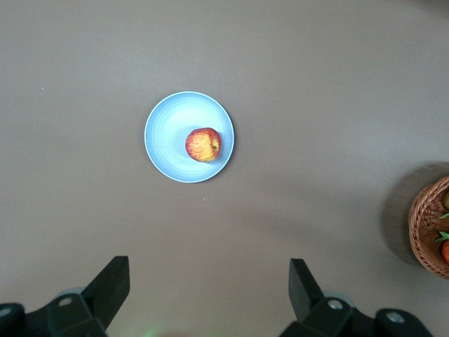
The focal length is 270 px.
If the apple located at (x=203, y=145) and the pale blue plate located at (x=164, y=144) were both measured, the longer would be the pale blue plate.
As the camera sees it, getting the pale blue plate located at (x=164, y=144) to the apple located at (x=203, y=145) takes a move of 0.09 m right, 0.01 m down and 0.07 m back.
